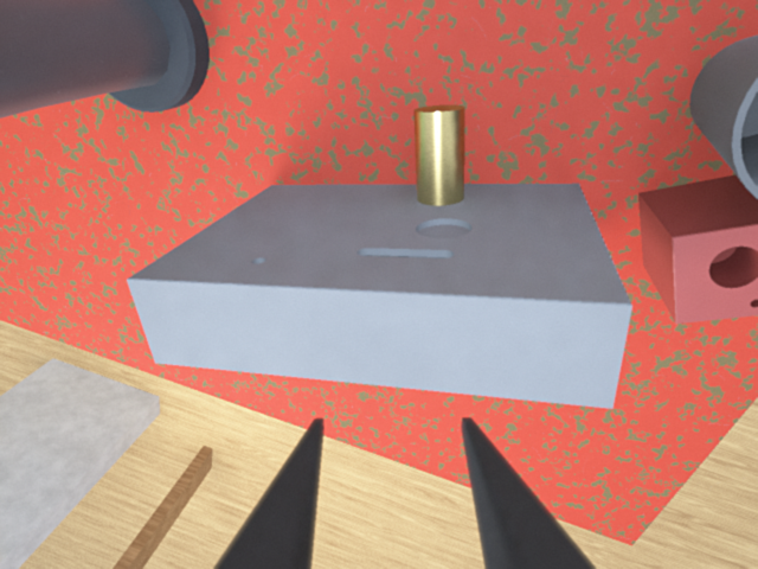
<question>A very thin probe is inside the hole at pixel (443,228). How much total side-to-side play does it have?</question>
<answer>3.0 cm</answer>
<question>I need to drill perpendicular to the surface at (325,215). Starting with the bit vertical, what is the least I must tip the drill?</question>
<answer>90°</answer>
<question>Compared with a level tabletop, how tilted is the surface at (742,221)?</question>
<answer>88°</answer>
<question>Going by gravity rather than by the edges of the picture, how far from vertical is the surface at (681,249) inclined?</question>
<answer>90°</answer>
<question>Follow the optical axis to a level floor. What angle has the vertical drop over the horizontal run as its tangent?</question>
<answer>59°</answer>
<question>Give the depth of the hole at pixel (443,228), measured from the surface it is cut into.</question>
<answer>0.4 cm</answer>
